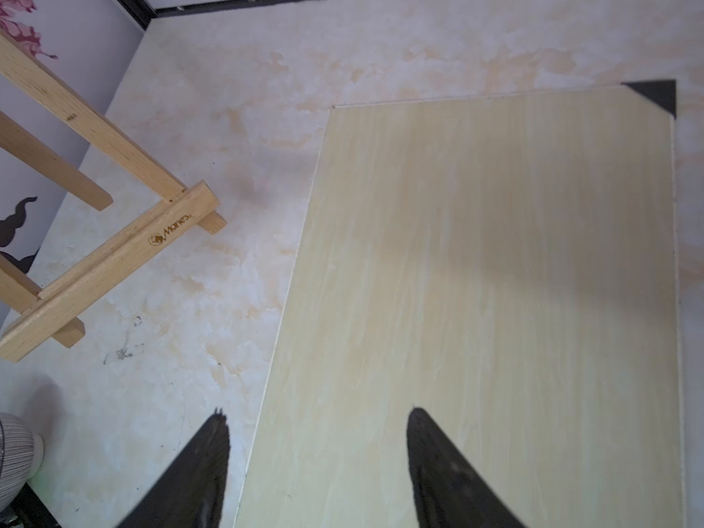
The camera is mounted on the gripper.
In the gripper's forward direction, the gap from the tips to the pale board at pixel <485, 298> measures 16 cm.
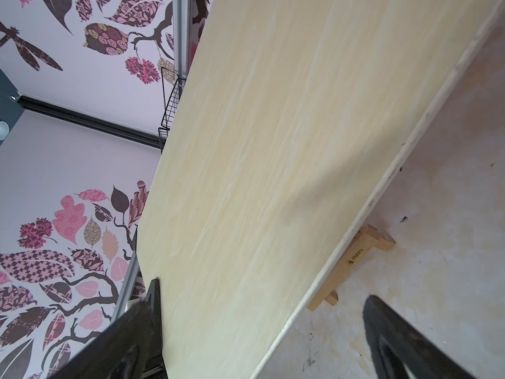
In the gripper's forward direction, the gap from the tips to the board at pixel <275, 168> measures 8 cm.
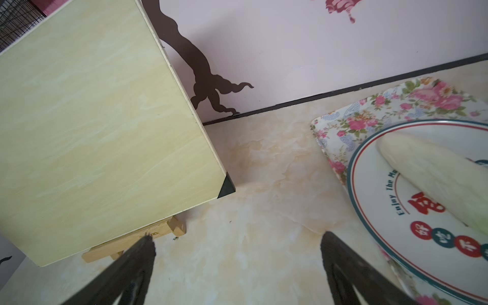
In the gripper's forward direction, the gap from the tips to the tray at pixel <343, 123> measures 25 cm.
